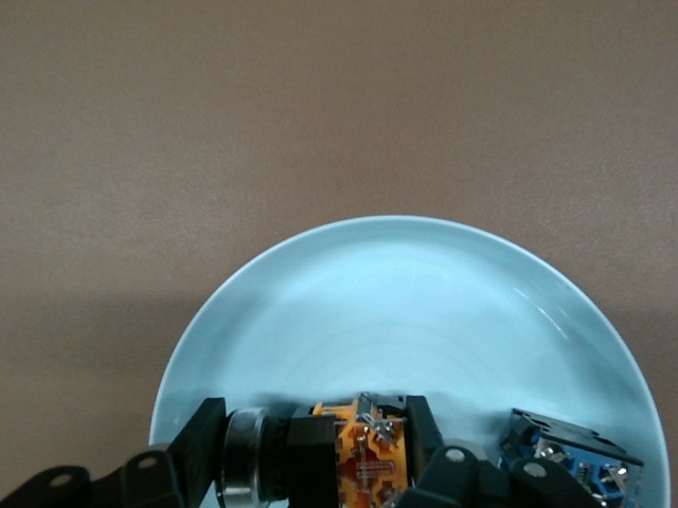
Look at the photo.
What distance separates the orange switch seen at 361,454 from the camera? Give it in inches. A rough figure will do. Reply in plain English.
Its depth is about 6 inches.
